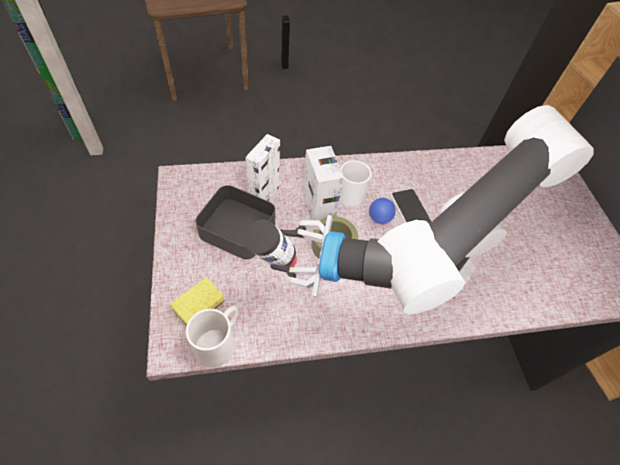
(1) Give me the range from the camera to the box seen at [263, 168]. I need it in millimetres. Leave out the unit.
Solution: 982
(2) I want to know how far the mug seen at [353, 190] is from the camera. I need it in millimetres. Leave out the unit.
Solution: 1062
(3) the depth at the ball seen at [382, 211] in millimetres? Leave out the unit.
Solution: 1037
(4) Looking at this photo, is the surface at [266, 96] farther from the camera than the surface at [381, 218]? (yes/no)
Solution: Yes
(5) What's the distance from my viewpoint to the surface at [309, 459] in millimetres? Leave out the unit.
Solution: 1373
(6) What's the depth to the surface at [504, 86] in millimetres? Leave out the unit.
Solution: 2535
